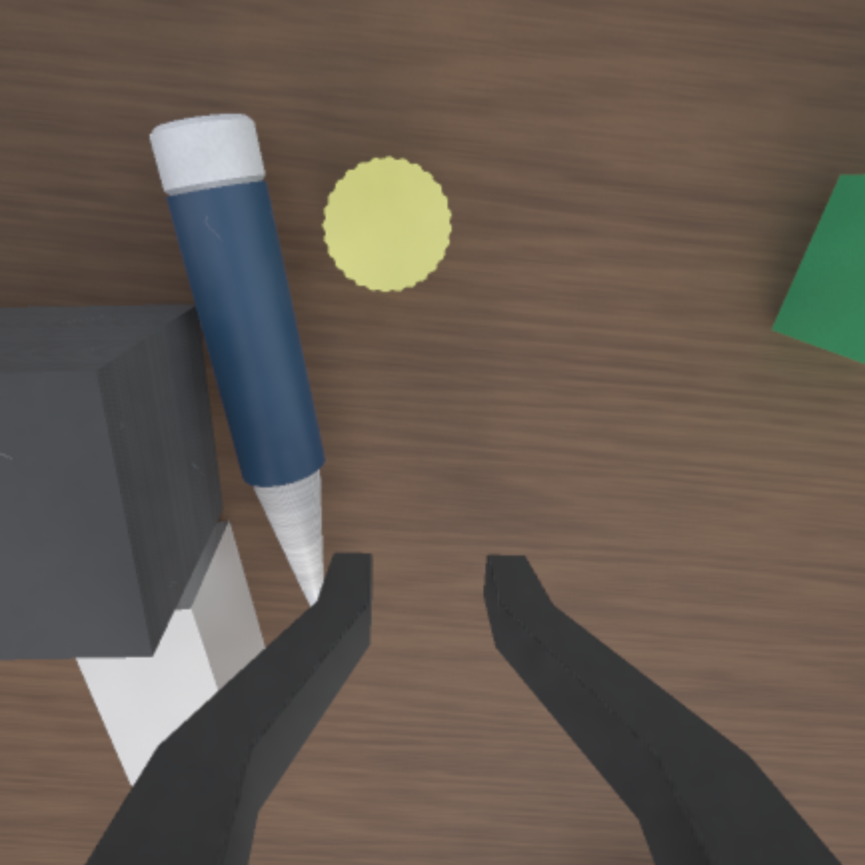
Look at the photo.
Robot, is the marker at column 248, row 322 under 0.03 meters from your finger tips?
no

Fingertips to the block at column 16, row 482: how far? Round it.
approx. 0.08 meters

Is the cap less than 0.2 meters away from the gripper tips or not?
yes

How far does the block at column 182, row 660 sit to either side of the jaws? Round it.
left by 0.05 meters

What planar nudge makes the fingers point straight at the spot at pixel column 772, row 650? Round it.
right by 0.10 meters, down by 0.04 meters

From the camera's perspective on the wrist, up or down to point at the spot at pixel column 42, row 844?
down

